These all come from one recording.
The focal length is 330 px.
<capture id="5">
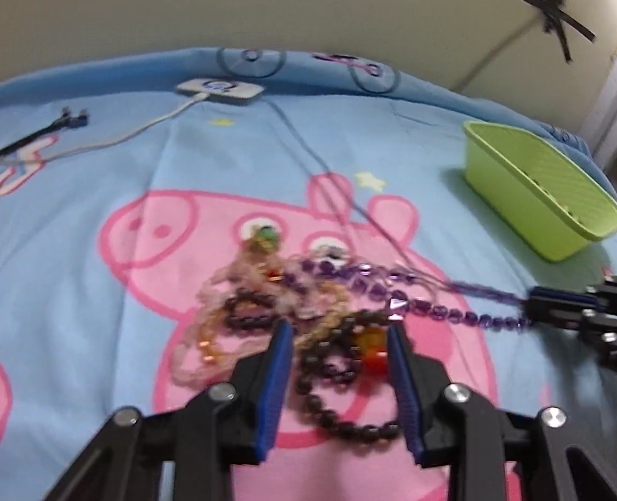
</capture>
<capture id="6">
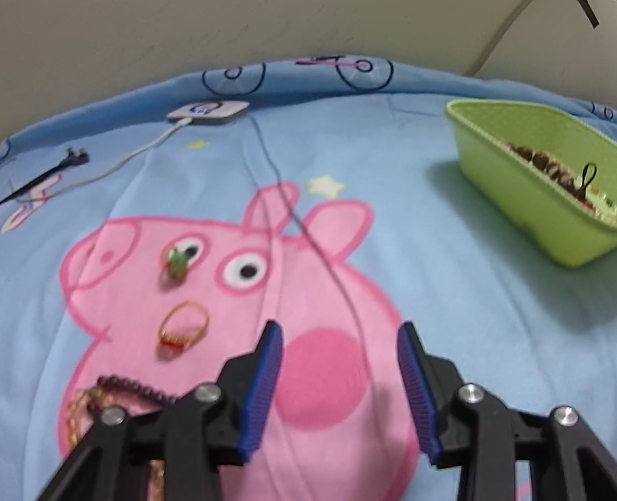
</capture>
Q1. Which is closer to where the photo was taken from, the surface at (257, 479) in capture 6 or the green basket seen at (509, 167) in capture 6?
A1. The surface at (257, 479) in capture 6

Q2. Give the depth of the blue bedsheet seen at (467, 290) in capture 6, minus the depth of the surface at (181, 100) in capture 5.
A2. -15.1 centimeters

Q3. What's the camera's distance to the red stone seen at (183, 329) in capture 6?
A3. 15.3 centimeters

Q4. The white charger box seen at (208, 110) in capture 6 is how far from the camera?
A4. 34.0 centimeters

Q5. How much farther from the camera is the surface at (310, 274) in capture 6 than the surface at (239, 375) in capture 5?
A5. 8.8 centimeters

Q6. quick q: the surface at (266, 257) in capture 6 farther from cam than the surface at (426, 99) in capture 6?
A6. No

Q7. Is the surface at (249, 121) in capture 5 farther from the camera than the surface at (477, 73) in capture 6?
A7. No

